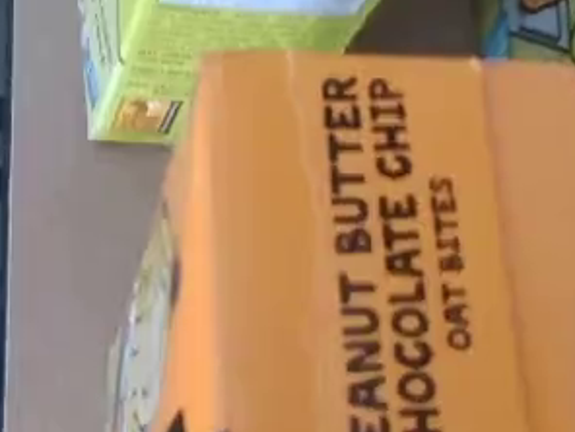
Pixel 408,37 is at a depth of 324 millimeters.
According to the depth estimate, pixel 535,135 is 141 millimeters from the camera.
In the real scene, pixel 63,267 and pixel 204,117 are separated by 151 millimeters, point to point.
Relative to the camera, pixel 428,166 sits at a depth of 137 millimeters.
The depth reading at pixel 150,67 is 254 millimeters.
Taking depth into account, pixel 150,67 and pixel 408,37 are 95 millimeters apart.
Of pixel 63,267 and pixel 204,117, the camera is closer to pixel 204,117.
